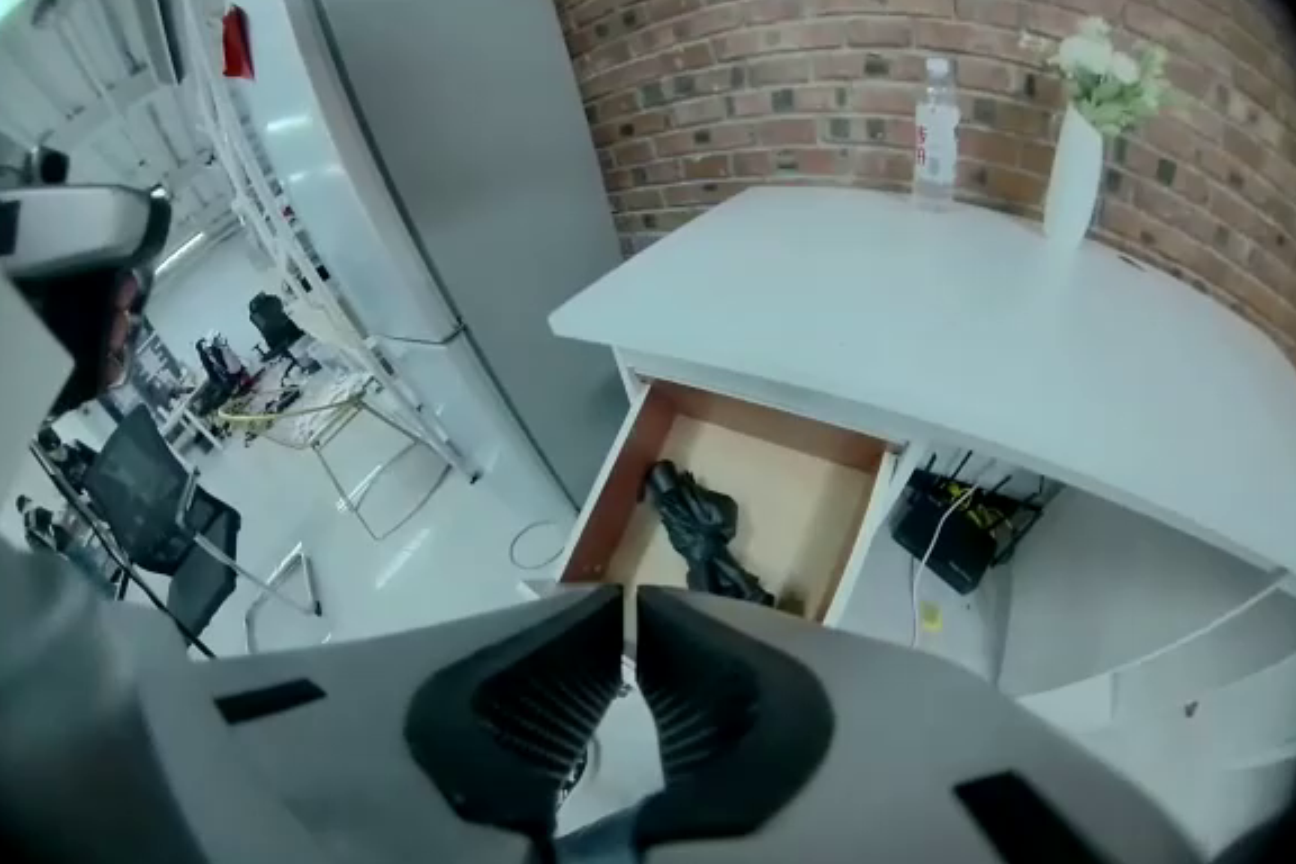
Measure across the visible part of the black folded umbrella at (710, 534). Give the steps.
Real size ≈ 7.7 cm
Endpoints: (676, 550), (737, 522)
Size in pixels = √((737 - 676)² + (550 - 522)²) = 67 px
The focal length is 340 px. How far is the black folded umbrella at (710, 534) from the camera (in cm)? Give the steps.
Depth = focal length × real size / size in pixels = 340 × 7.7 / 67 = 39.1 cm
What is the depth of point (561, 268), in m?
0.700
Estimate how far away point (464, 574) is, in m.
0.966
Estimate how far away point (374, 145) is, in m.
0.333
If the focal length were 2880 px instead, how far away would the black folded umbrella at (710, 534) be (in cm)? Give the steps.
Depth = focal length × real size / size in pixels = 2880 × 7.7 / 67 = 331.0 cm
